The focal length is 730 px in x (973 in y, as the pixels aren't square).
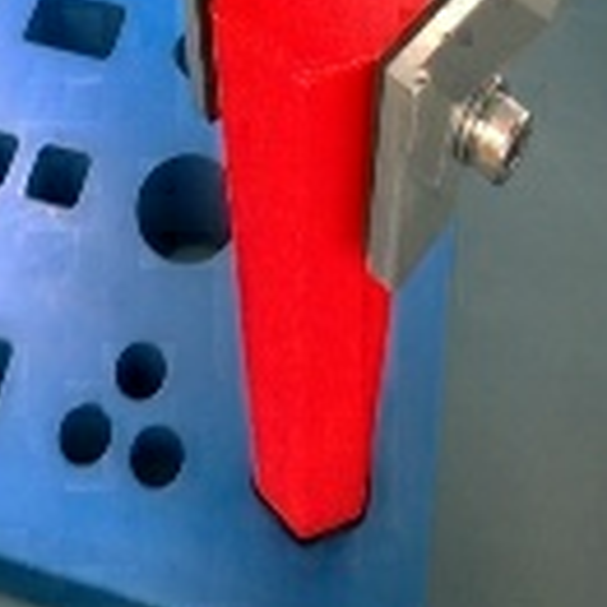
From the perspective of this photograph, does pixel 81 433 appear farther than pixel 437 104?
Yes

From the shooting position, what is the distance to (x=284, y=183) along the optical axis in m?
0.132

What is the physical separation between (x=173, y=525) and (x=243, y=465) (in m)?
0.029

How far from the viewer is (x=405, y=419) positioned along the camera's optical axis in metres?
0.270

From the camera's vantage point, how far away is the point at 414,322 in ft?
0.945

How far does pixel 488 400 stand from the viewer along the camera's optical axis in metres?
0.332

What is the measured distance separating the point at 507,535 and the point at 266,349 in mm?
177

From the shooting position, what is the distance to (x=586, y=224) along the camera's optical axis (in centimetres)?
37.6

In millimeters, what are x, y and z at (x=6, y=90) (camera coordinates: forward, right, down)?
(319, -133, -72)

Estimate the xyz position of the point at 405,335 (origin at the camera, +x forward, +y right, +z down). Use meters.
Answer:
(0.285, 0.040, 0.010)

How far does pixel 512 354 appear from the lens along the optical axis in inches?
13.48

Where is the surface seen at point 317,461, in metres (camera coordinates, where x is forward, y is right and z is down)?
(0.195, 0.004, 0.032)

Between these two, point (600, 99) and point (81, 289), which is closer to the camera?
point (81, 289)

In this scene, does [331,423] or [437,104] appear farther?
[331,423]

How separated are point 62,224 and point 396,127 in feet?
0.687

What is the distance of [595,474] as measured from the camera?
0.321 meters

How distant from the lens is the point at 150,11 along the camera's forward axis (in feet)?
1.134

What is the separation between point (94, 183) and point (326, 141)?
20.1 cm

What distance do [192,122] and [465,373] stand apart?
0.151 meters

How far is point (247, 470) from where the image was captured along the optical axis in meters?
0.257

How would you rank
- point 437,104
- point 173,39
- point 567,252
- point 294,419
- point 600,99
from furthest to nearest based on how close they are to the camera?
point 600,99 > point 567,252 > point 173,39 > point 294,419 > point 437,104

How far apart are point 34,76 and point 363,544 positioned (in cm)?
21.3

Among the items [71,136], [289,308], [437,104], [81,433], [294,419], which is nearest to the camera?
[437,104]
